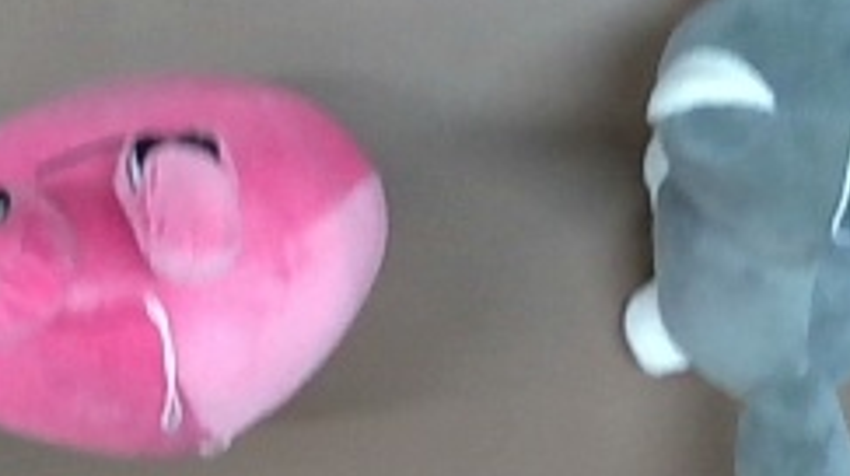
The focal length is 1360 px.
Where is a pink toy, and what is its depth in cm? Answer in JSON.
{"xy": [145, 264], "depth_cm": 44.6}
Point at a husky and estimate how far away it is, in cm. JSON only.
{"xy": [820, 201], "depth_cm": 46.4}
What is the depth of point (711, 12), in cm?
47.4
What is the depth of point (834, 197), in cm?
46.2
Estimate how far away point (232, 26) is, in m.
0.599
